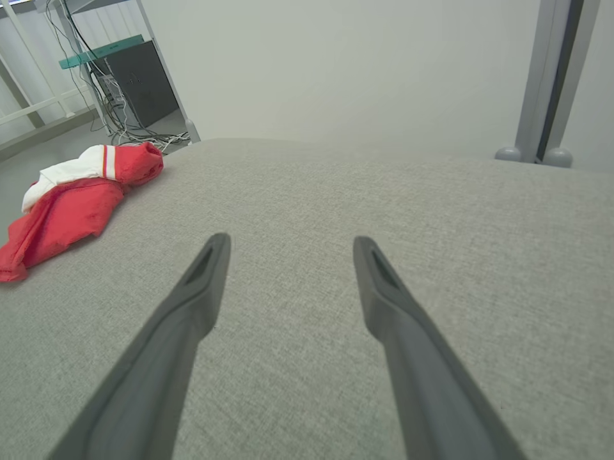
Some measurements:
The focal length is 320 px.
Need the closer of pixel (28,204) and pixel (540,435) to the camera. Pixel (540,435).
Need the closer of pixel (472,66) and pixel (326,298) to the camera. Pixel (326,298).
Need the closer of pixel (307,195) and pixel (385,121) to the camera. Pixel (307,195).
Has pixel (164,196) got more than 72 centimetres of space between it and the camera? (Y/N) N.
